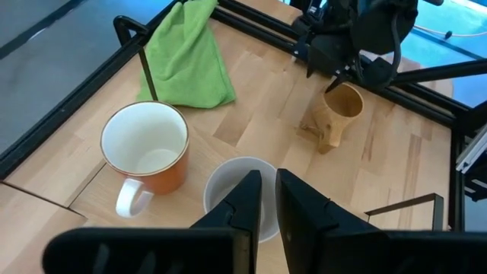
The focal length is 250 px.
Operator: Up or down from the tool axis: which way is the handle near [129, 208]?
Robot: down
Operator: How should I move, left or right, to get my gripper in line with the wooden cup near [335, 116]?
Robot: right
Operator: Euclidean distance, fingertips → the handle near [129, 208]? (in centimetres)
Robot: 20.5
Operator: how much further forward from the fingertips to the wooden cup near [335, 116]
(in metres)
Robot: 0.323
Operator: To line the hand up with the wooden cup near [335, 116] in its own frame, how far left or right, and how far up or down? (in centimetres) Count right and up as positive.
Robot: [14.7, -5.5]
